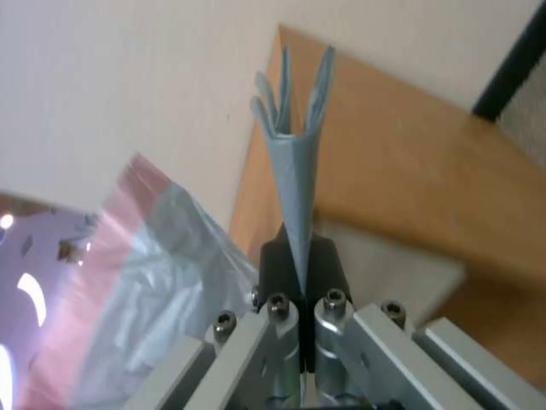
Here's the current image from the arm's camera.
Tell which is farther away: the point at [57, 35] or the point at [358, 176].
the point at [57, 35]
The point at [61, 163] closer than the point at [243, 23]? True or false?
false
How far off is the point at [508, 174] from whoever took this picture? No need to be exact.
16 in, roughly.
